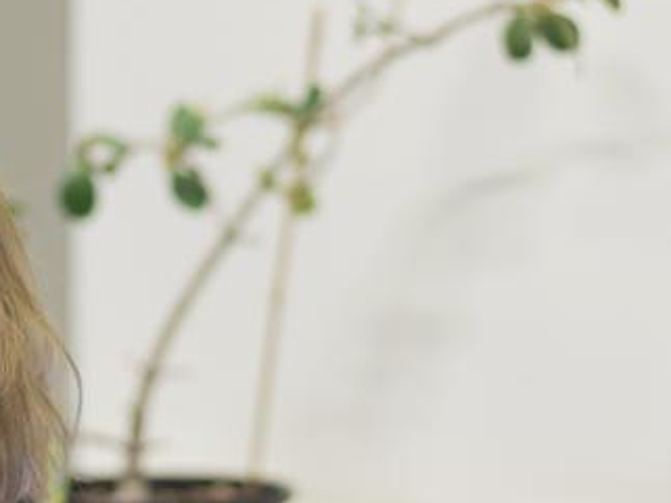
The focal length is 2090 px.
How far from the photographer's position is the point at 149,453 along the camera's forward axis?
6.44 feet

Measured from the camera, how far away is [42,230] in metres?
2.03

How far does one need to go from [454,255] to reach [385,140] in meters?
0.12

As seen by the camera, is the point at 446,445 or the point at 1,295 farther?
the point at 446,445

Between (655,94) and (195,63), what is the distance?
0.48 metres

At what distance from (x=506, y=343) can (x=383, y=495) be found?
19 cm

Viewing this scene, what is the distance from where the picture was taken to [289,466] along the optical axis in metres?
1.88

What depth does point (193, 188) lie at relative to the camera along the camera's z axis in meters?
1.72

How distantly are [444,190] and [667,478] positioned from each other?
312 millimetres

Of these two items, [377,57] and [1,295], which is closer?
[1,295]

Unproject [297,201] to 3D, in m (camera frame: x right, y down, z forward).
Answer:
(-0.03, -0.04, 1.76)

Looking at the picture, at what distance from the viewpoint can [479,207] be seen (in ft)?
5.73

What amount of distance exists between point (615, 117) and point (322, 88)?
277mm

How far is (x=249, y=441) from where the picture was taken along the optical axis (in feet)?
6.25

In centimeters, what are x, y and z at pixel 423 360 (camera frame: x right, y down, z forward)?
(7, 9, 178)

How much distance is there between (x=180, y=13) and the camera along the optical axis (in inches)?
76.4

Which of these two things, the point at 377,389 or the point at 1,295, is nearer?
the point at 1,295

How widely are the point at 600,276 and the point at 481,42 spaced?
23cm

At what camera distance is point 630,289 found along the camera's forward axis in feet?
5.43

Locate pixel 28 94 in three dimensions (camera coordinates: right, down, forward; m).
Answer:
(-0.30, -0.15, 2.03)

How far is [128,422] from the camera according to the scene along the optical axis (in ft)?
6.27
